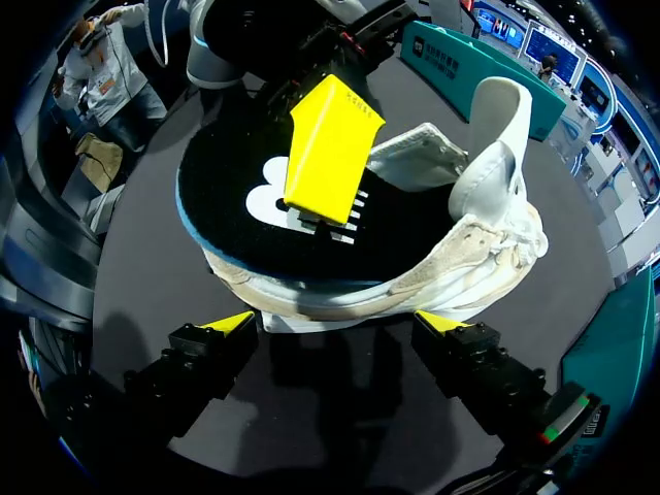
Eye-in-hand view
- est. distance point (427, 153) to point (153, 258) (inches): 10.9
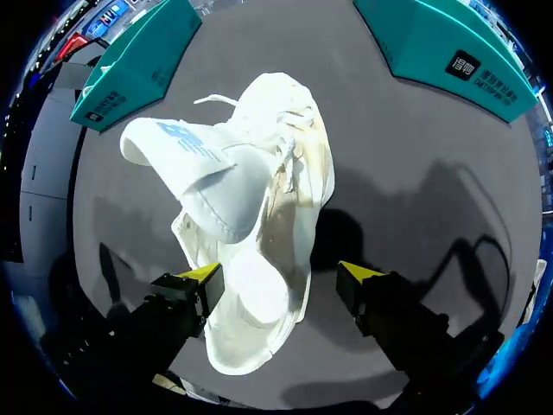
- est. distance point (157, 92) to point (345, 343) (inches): 20.4
